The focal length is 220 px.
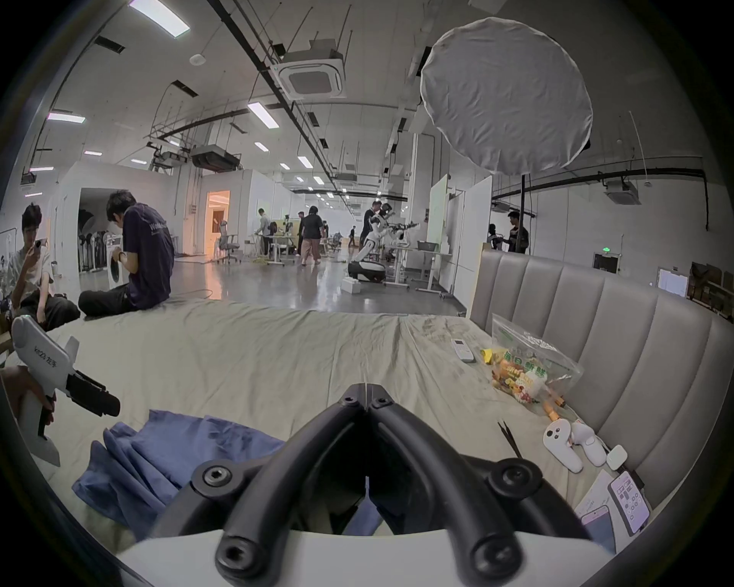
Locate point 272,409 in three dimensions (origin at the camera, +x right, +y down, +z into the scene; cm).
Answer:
(-18.5, 22.6, 35.9)

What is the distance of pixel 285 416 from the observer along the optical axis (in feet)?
1.144

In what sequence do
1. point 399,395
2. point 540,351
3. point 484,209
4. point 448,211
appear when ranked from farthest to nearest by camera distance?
point 448,211 → point 484,209 → point 399,395 → point 540,351

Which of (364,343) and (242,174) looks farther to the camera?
(242,174)

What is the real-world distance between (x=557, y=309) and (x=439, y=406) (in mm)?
424

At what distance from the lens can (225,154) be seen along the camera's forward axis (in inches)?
188.71

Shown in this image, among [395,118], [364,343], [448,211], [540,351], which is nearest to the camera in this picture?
[540,351]

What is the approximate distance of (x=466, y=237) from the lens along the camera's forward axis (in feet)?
9.441

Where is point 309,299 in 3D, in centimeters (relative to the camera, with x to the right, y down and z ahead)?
(-75.2, 7.2, 275.1)

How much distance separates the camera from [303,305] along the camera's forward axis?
2.498m

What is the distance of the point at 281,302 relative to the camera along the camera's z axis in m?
2.562

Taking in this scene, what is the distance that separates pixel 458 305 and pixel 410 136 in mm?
5499

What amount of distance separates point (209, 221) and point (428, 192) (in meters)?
6.910

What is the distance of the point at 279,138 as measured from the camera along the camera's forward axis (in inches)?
215.94

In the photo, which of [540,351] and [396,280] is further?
[396,280]

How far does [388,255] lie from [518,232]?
353.5 cm

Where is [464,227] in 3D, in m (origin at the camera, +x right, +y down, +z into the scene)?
(1.454, -0.986, 2.945)

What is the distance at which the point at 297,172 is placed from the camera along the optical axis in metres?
6.562

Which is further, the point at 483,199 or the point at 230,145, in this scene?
the point at 230,145

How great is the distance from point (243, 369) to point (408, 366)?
17.05 inches

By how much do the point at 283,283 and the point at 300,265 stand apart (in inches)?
71.80

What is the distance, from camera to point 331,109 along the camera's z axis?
4.827 metres

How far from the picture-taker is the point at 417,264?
5147 mm
